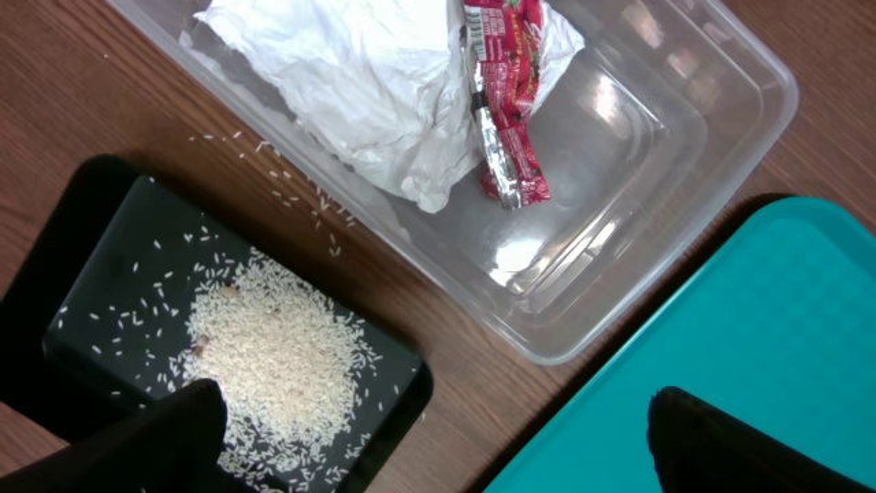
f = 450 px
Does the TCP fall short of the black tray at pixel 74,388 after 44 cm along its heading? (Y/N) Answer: N
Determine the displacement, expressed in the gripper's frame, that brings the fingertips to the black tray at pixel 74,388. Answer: It's 27.1 cm left, 16.5 cm down and 17.6 cm forward in the gripper's frame.
